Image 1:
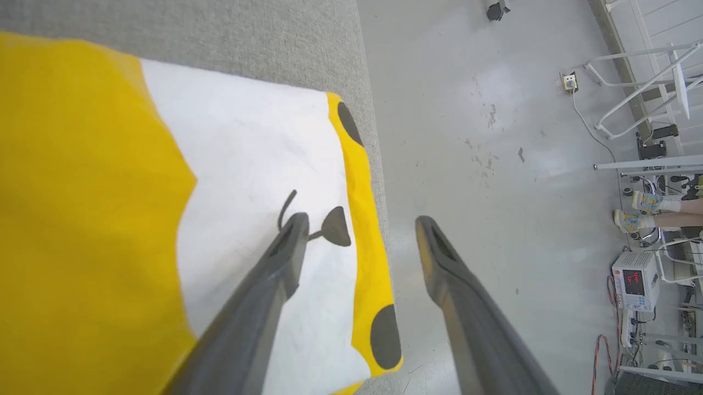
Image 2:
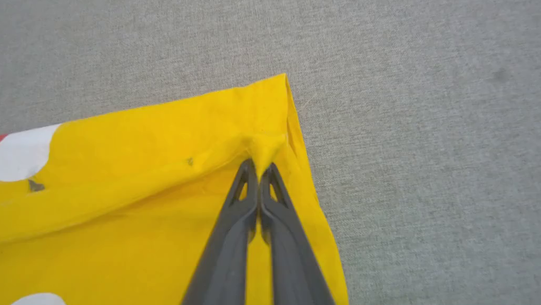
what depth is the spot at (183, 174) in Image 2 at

About 13.3 cm

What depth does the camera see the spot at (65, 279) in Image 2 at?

About 13.7 cm

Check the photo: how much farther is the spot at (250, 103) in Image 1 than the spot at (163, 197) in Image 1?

About 2.2 cm

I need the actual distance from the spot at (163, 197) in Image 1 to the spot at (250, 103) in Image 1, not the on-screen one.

About 5.3 cm

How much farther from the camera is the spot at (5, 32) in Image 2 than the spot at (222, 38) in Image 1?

7.4 cm

